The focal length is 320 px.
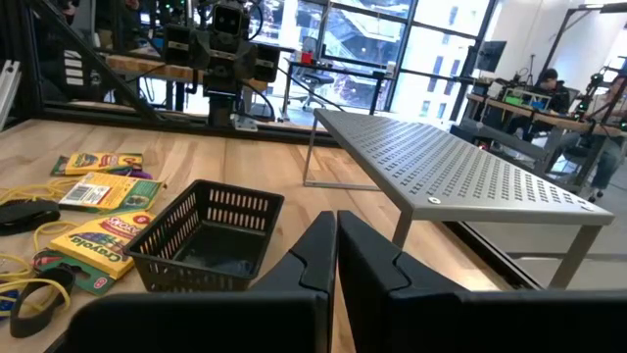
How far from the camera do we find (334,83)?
394.1cm

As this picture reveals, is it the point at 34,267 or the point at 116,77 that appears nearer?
the point at 34,267

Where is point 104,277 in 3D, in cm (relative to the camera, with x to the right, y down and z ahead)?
(-19.2, 9.3, 29.3)

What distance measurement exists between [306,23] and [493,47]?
2.046 metres

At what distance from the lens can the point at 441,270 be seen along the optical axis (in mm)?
412

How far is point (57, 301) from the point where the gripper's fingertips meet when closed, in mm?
276

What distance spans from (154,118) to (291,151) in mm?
298

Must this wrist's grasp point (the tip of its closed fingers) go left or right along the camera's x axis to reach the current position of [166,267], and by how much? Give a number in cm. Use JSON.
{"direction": "left", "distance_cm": 13.0}

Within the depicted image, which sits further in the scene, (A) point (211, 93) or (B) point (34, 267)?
(A) point (211, 93)

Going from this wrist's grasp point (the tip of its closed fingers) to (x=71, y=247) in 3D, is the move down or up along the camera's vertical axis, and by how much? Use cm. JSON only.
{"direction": "down", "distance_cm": 4.8}

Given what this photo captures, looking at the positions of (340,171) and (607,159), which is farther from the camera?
(607,159)

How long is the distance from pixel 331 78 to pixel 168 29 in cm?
356.7

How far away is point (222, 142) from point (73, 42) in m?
0.315

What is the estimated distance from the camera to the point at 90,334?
0.037 m

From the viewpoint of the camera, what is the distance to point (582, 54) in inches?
131.04

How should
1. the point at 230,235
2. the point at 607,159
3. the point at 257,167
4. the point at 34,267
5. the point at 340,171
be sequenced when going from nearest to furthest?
the point at 34,267 < the point at 230,235 < the point at 257,167 < the point at 340,171 < the point at 607,159

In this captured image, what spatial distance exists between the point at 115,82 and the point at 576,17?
4.525 meters

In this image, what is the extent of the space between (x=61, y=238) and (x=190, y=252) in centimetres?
11.8

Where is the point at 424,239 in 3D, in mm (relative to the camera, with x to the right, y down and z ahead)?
(167, 94, 477)

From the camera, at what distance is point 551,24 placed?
11.530 ft

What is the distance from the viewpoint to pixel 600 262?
232.6 centimetres

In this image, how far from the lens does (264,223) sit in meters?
0.398

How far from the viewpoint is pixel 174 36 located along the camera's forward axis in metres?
0.495

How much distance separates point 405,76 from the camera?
4.108m

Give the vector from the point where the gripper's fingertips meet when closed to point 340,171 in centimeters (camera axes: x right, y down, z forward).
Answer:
(4.6, -3.0, 54.8)

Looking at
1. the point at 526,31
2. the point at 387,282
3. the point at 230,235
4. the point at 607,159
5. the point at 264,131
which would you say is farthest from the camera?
the point at 526,31

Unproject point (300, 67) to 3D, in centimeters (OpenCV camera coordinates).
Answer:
(-14.5, -129.1, 378.0)
